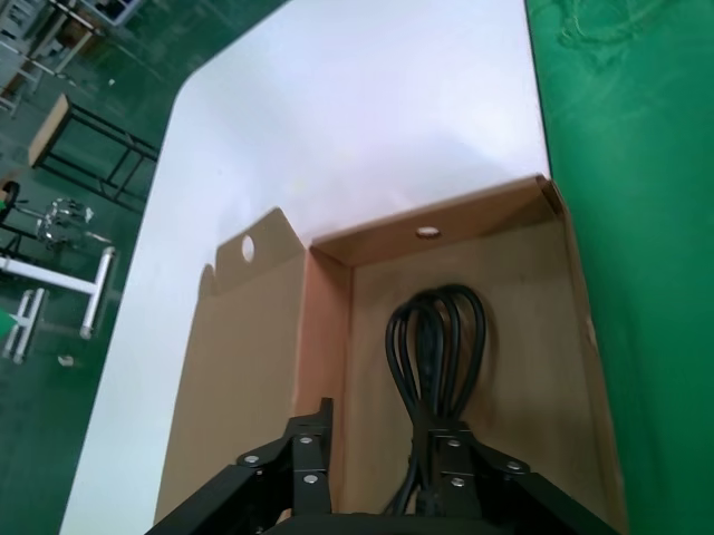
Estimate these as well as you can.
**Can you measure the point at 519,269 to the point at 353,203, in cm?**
The Euclidean distance from the point at 519,269 to the point at 353,203 measures 15.8 centimetres.

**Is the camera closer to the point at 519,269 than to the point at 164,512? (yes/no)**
yes

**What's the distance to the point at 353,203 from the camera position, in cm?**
The point at 353,203 sits 37.8 centimetres from the camera.

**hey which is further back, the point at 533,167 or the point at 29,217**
In this photo, of the point at 533,167 and the point at 29,217, the more distant one is the point at 29,217.

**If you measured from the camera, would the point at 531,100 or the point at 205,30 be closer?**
Comparing the point at 531,100 with the point at 205,30, the nearer to the camera is the point at 531,100.

